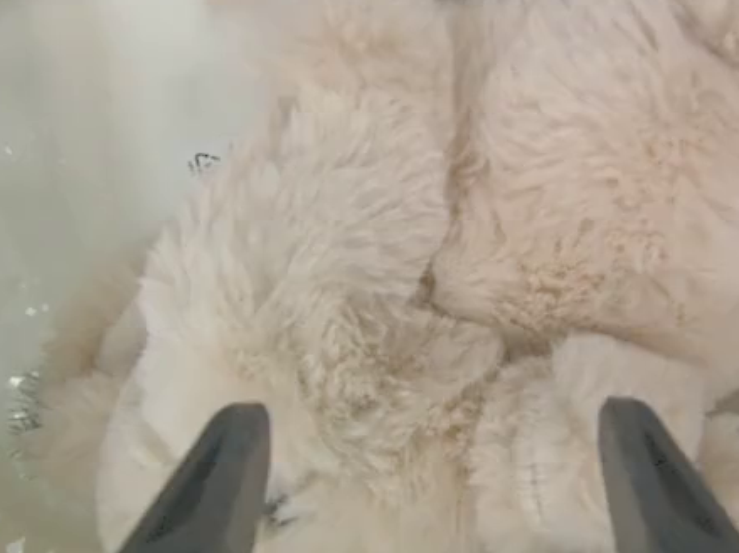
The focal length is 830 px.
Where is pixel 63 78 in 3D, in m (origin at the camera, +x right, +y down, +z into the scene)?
(-0.093, -0.059, 0.267)

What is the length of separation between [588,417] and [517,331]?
25 millimetres

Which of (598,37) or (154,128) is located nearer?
(598,37)

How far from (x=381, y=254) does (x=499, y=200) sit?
0.029 meters

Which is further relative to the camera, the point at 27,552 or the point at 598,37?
the point at 27,552

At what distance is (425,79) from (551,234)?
39 millimetres

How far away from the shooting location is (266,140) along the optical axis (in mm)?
160

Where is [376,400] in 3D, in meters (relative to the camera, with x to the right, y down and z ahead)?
(0.001, 0.024, 0.154)

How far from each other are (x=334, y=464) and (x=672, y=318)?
7.6 centimetres

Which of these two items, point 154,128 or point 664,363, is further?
point 154,128

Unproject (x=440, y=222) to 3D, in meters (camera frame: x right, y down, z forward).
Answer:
(0.013, -0.010, 0.160)

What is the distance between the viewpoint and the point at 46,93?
10.54 inches

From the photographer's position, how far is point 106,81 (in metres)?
0.269

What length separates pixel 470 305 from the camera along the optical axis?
0.548 feet

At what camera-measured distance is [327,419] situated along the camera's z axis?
0.502 ft

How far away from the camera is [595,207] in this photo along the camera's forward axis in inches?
6.47

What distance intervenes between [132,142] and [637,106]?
166 mm

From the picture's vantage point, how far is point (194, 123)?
10.71 inches

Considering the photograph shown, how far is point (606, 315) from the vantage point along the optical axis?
0.542ft

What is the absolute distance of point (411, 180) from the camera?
15.3 centimetres
